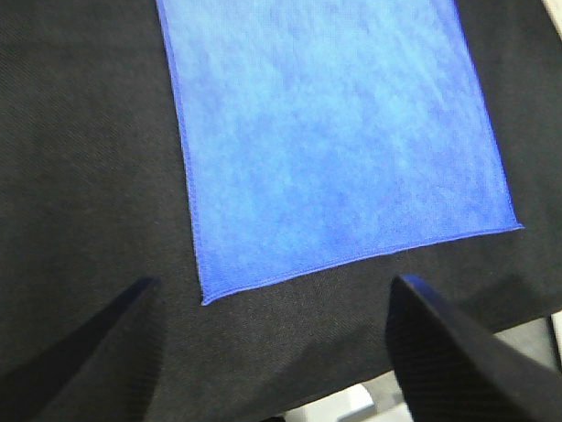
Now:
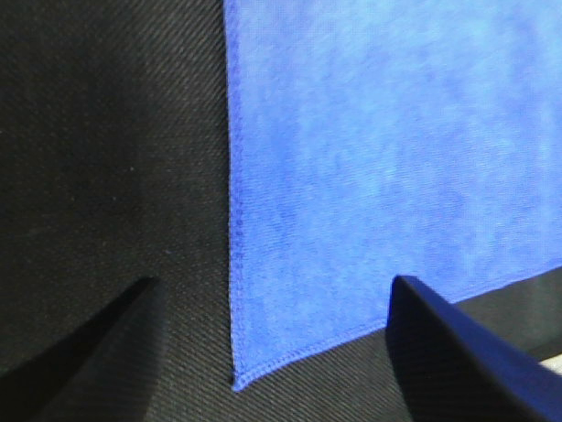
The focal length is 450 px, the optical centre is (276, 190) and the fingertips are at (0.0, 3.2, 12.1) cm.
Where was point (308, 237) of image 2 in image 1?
[239, 216]
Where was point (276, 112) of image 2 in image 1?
[209, 149]
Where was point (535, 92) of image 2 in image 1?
[385, 130]
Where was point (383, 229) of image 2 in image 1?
[290, 213]
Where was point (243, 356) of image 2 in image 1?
[206, 285]
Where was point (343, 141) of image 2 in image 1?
[252, 163]
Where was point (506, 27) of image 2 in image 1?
[351, 96]
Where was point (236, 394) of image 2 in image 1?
[204, 307]
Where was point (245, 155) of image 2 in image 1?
[194, 171]
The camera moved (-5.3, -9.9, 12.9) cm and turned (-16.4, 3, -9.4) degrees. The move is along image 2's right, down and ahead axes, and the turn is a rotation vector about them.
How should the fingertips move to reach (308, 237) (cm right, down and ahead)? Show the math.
Match in image 1: (239, 216)
Lens distortion: small
Corrected for the turn = (239, 216) rotated by (16.4, -3, 9.4) degrees = (221, 77)
Parallax in y = 77 − 237 = -160 px
Pixels from centre = 77 − 190 = -113 px
Depth = (focal length × move down − pixels from centre × move ahead) ÷ parallax = (450 × (-9.9) − (-113) × 12.9) ÷ (-160) = (-4455 − (-1457.7)) ÷ (-160) = -2997.3 ÷ (-160) = 18.7 cm
Right of the camera = (x − centre x) × depth ÷ focal length = (308 − 276) × 18.7 ÷ 450 = 1.3 cm
Down from the camera = (y − centre y) × depth ÷ focal length = (237 − 190) × 18.7 ÷ 450 = 2.0 cm
From the fingertips = (right, down, depth) − fingertips = (1.3, 2.0, 18.7) − (0.0, 3.2, 12.1) = (1.3, -1.2, 6.6) cm
Would closing now pinch that exact spot? no
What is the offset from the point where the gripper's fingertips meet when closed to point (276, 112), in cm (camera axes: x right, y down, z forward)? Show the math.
Match in image 1: (209, 149)
Lens distortion: small
Corrected for the turn = (209, 149) rotated by (16.4, -3, 9.4) degrees = (198, -2)
Parallax in y = -2 − 112 = -114 px
Pixels from centre = -2 − 190 = -192 px
Depth = (focal length × move down − pixels from centre × move ahead) ÷ parallax = (450 × (-9.9) − (-192) × 12.9) ÷ (-114) = (-4455 − (-2476.8)) ÷ (-114) = -1978.2 ÷ (-114) = 17.4 cm
Right of the camera = (x − centre x) × depth ÷ focal length = (276 − 276) × 17.4 ÷ 450 = 0.0 cm
Down from the camera = (y − centre y) × depth ÷ focal length = (112 − 190) × 17.4 ÷ 450 = -3.0 cm
From the fingertips = (right, down, depth) − fingertips = (0.0, -3.0, 17.4) − (0.0, 3.2, 12.1) = (0.0, -6.2, 5.3) cm
Would closing now pinch that exact spot? no
